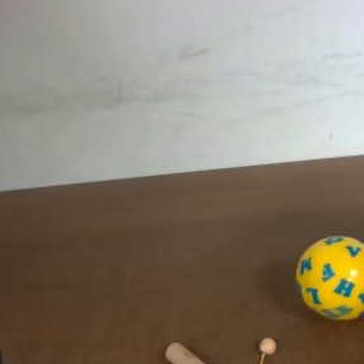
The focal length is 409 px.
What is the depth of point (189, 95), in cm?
59.4
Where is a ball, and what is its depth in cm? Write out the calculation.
Location: (339, 278)
Endpoints: (339, 236), (339, 319)
Apparent size = 319 - 236 = 83 px
Real size: about 6.6 cm
Depth = focal length * real size / apparent size = 409 * 6.6 / 83 = 32.5 cm
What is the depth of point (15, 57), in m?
0.575
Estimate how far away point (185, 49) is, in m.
0.565
